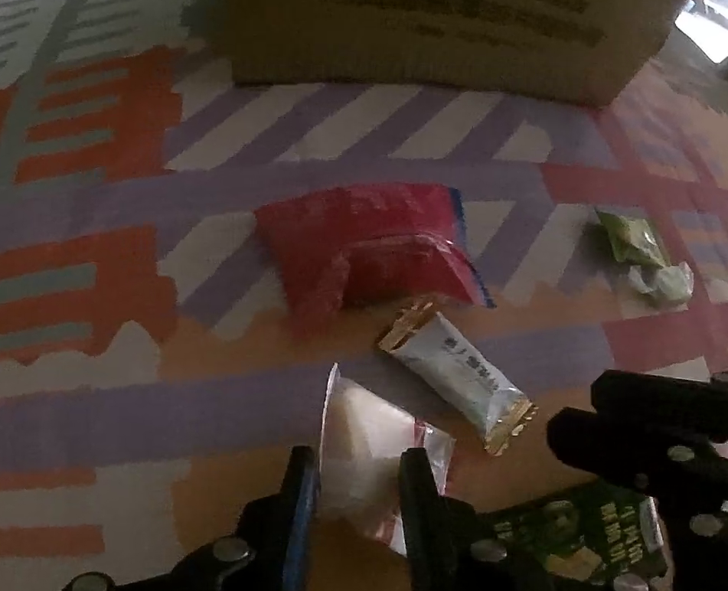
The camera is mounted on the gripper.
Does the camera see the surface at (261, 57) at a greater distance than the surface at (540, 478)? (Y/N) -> Y
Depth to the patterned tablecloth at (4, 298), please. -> about 0.142 meters
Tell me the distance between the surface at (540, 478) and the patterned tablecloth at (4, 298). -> about 0.211 meters
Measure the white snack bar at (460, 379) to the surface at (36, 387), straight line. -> about 0.146 meters
